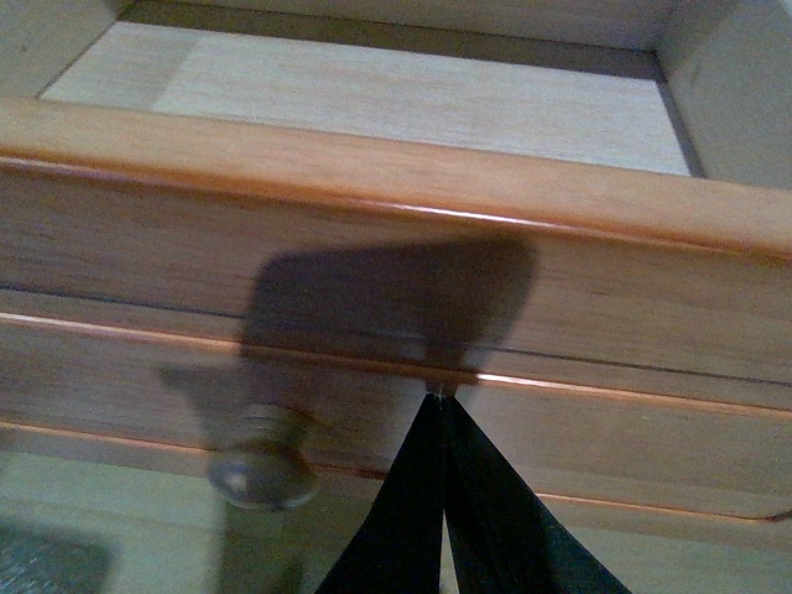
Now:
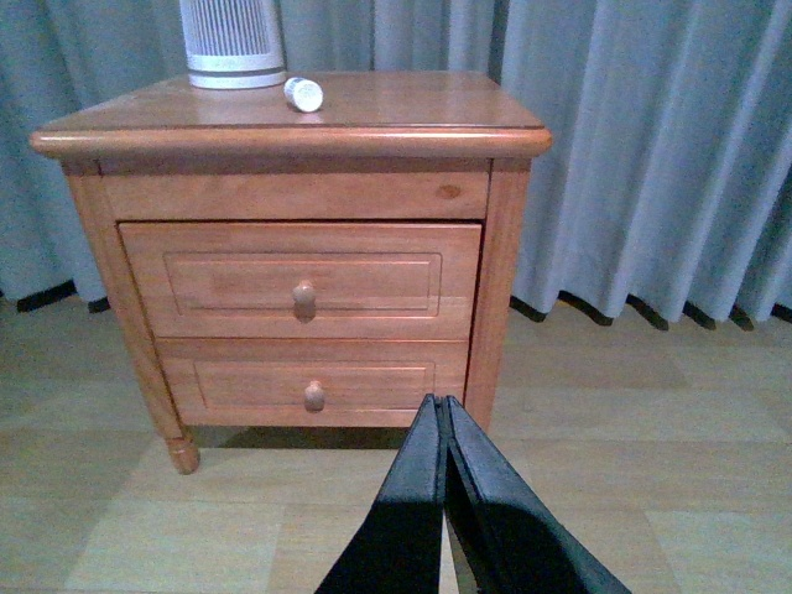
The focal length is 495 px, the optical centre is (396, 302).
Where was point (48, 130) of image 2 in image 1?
out of view
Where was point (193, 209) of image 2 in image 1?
out of view
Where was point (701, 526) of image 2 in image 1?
out of view
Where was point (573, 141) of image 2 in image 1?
out of view
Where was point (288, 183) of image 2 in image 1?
out of view
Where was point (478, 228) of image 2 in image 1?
out of view
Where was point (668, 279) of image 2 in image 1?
out of view
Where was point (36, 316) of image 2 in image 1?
out of view
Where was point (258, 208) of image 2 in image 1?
out of view
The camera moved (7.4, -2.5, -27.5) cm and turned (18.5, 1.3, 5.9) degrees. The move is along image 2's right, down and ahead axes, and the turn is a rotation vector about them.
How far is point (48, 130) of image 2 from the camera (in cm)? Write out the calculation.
Match in image 1: out of view, so can't triangulate
Estimated depth ≈ 45.0 cm
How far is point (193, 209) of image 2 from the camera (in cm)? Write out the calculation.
Match in image 1: out of view, so can't triangulate
Estimated depth ≈ 49.8 cm
